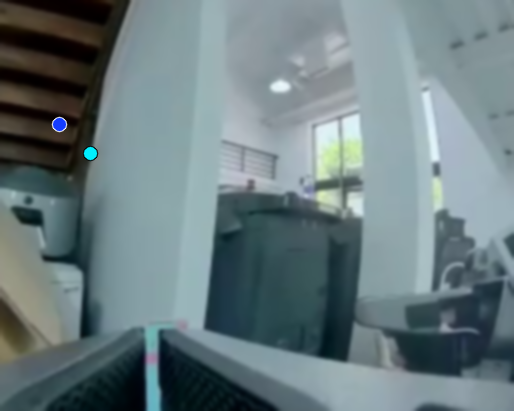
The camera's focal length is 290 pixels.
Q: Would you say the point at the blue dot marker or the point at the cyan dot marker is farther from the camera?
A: the point at the cyan dot marker
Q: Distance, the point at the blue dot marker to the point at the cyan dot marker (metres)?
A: 0.35 meters
